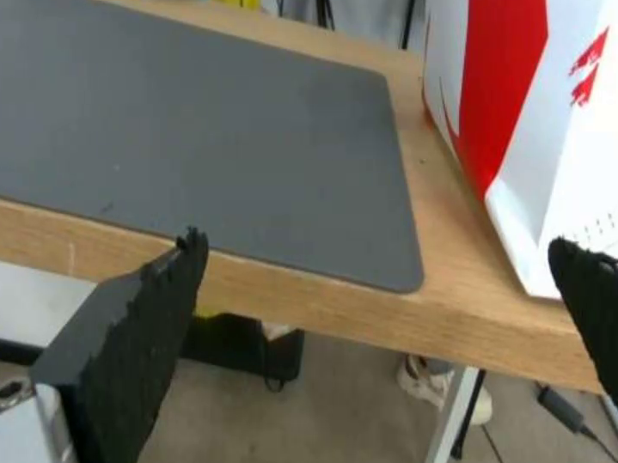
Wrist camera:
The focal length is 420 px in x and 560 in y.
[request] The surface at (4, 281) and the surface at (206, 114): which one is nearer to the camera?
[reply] The surface at (206, 114)
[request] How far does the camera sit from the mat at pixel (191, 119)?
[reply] About 30.0 centimeters
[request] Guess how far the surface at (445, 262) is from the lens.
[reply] About 20.3 centimeters
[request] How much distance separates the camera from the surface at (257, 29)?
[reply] About 62.0 centimeters
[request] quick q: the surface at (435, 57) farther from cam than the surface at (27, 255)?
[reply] Yes
